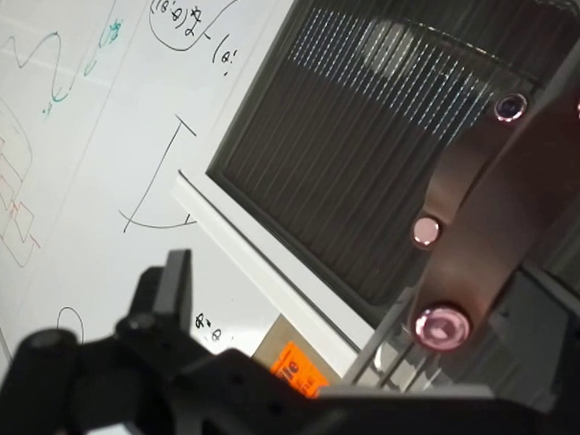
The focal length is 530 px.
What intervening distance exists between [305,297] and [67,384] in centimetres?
25.2

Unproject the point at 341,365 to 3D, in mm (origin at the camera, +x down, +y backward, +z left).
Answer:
(86, -312, -29)

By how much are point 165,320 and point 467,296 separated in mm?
80

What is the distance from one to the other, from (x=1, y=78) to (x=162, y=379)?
5.482ft

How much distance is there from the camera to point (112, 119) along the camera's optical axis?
104.7 centimetres

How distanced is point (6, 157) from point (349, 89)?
4.373 ft

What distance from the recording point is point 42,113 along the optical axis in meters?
1.27

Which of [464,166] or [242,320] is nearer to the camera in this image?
[464,166]

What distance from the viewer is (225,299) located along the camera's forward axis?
2.636 feet

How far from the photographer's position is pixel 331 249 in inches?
13.22

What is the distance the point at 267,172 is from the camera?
378mm

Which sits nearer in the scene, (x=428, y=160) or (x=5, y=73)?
(x=428, y=160)

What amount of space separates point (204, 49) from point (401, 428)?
86.7 cm

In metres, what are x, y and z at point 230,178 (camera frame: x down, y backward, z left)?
(-0.029, -0.400, 0.046)

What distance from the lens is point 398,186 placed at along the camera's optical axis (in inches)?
12.51

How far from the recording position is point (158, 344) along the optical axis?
106 mm

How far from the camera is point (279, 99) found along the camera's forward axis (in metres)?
0.38

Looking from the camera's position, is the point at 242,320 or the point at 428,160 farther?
the point at 242,320

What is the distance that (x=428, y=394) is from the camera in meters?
0.10

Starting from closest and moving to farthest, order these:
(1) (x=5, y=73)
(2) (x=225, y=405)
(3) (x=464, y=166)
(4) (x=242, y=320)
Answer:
(2) (x=225, y=405), (3) (x=464, y=166), (4) (x=242, y=320), (1) (x=5, y=73)

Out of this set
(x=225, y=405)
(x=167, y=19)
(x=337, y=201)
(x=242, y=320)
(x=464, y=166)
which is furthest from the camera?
(x=167, y=19)

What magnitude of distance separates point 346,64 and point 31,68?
1.27 m

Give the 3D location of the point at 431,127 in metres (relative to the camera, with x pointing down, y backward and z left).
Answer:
(-0.051, -0.311, -0.080)
